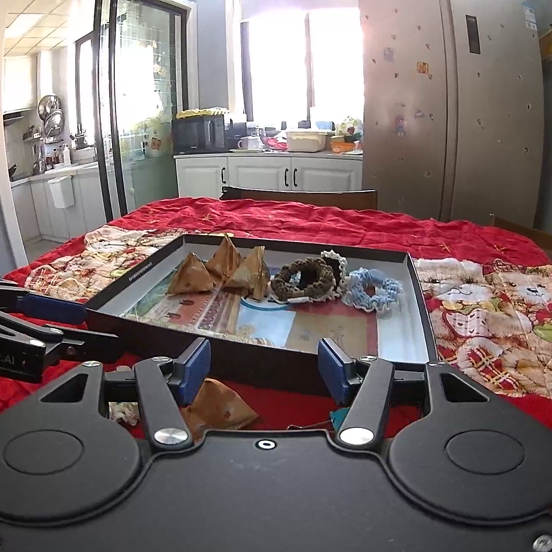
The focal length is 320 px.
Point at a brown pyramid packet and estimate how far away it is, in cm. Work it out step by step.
Location: (192, 277)
Edge pixels: (177, 271), (205, 291)
Apparent size = √((205 - 177)² + (291 - 271)²) = 34 px
Physical size ≈ 3.9 cm
Distance = focal length × physical size / apparent size = 320 × 3.9 / 34 = 36.7 cm
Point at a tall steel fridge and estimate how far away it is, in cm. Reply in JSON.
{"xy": [454, 77], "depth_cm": 102.5}
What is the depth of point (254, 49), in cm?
207.7
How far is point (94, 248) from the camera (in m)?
0.534
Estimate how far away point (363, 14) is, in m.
1.054
